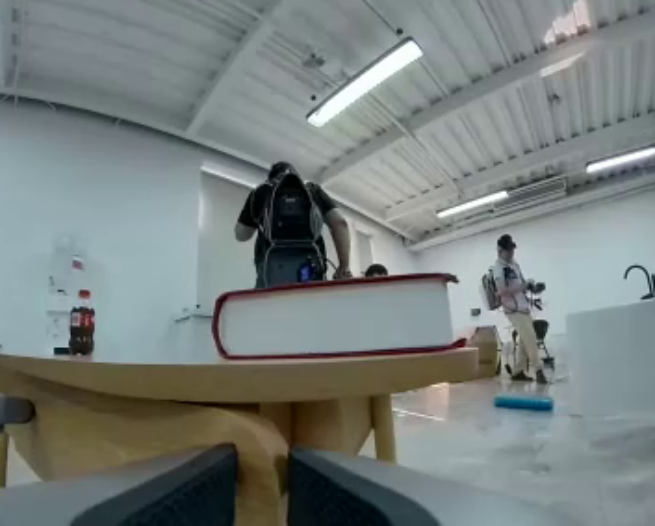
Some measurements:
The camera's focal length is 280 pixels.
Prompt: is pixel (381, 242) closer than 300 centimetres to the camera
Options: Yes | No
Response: No

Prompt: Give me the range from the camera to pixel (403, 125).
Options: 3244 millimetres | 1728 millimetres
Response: 3244 millimetres

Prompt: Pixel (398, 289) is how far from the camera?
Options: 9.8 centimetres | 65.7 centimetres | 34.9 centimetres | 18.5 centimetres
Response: 18.5 centimetres

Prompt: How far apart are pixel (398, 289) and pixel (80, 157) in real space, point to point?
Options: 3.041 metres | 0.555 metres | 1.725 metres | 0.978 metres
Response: 3.041 metres

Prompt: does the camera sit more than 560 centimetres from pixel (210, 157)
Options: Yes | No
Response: No

